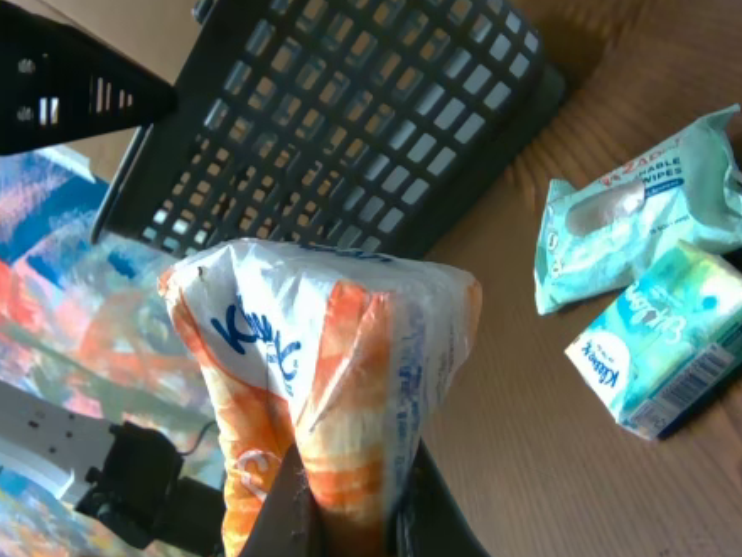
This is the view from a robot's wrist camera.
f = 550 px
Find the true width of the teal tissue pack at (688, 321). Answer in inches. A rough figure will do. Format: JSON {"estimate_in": 3}
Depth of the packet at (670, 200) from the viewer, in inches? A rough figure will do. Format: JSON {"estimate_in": 10}
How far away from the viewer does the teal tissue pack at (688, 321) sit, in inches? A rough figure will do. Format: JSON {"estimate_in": 8}
